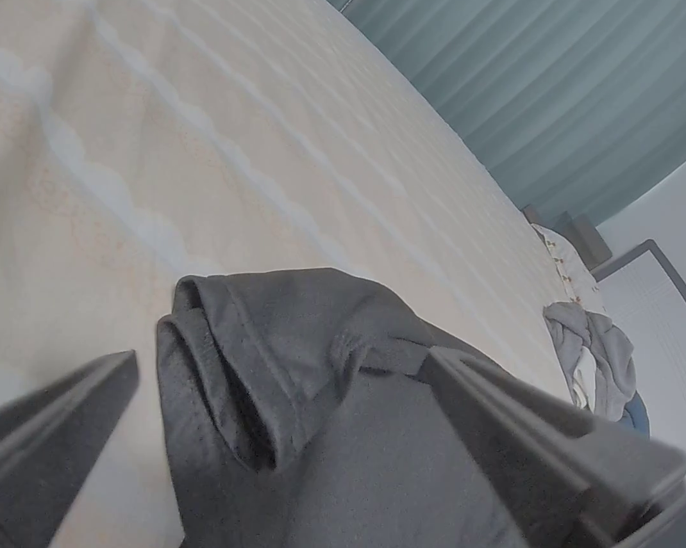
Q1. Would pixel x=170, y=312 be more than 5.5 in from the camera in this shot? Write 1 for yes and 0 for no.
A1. 0

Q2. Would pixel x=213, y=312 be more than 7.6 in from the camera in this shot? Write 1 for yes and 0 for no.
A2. 0

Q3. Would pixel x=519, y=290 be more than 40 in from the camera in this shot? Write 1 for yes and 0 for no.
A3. 0

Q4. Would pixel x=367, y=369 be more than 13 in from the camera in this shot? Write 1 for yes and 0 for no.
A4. 0

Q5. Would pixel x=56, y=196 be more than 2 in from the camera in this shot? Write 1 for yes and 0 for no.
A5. 1

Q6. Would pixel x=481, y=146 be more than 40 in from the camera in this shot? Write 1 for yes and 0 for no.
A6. 1

